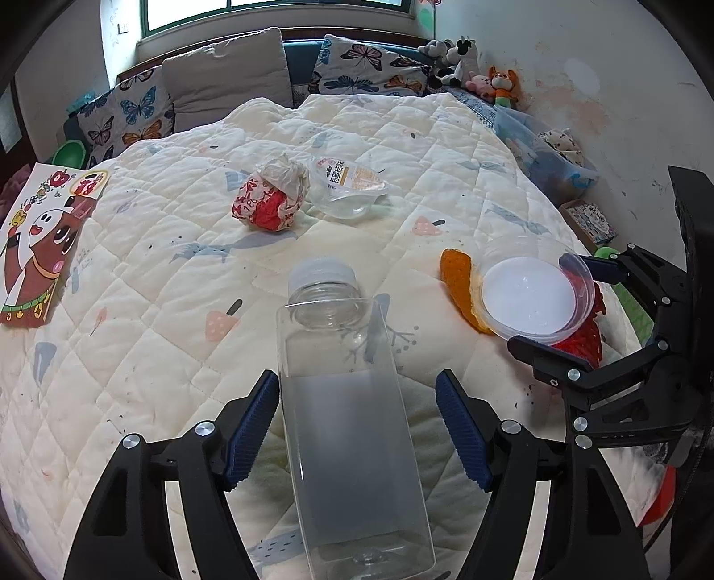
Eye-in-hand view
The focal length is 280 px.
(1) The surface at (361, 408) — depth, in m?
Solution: 0.10 m.
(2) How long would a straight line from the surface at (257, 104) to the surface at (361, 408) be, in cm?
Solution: About 43 cm.
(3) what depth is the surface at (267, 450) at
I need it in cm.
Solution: Roughly 13 cm.
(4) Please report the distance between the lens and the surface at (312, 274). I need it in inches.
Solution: About 6 in.
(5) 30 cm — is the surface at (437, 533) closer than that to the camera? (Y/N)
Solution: Y
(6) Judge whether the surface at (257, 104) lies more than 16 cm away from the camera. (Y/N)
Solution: Y
